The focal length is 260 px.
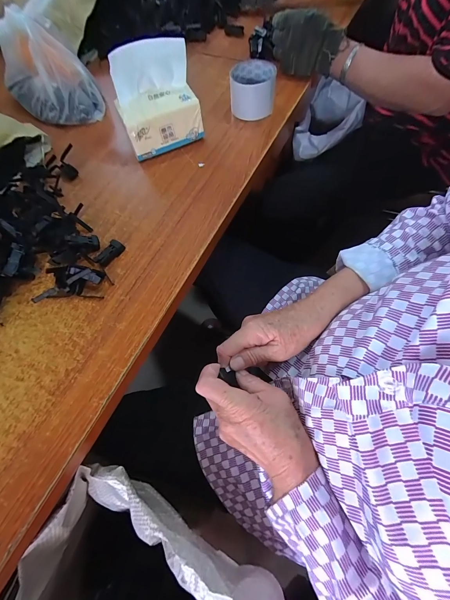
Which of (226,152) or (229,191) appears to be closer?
(229,191)

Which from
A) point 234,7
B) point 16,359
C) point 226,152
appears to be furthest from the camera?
point 234,7

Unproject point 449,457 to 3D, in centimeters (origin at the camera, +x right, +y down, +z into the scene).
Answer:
(12.3, 8.7, 14.3)

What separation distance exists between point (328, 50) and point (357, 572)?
2.510 feet

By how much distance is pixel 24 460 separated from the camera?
0.956ft

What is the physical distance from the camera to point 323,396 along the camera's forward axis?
24.0 centimetres

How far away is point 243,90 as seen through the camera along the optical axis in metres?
0.47

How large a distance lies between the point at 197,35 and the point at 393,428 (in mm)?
881

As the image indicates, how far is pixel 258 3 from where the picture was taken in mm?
677

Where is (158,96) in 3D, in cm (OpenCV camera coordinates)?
(-11.1, -34.0, 43.4)

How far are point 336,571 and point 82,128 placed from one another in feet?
2.47

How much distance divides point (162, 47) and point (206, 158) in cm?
16.0

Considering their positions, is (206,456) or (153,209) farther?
(153,209)

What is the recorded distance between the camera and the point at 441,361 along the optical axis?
182 millimetres

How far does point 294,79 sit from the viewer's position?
1.797 ft

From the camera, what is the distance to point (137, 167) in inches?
19.01

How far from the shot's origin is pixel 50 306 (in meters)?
0.37

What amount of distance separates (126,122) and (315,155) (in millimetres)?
465

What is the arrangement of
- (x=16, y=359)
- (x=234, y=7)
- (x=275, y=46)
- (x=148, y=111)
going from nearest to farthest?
(x=16, y=359) → (x=148, y=111) → (x=275, y=46) → (x=234, y=7)

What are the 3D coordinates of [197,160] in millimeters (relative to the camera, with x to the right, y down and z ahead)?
(-50, -252, 472)

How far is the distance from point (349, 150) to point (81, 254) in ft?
2.03

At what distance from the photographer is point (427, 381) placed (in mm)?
167

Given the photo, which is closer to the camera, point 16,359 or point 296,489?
point 296,489
